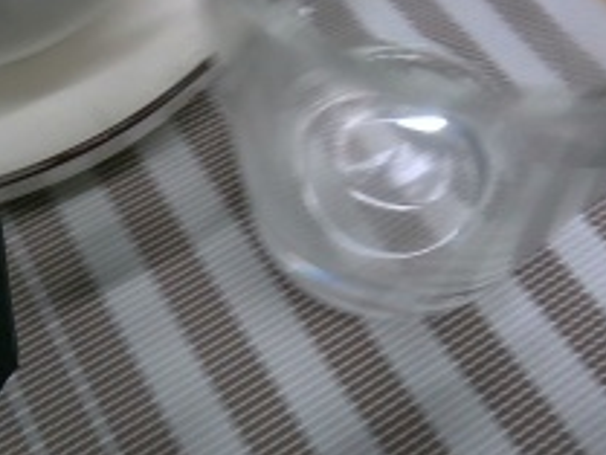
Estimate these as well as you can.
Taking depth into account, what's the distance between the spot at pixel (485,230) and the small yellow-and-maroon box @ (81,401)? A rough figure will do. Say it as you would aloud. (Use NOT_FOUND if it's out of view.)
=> NOT_FOUND
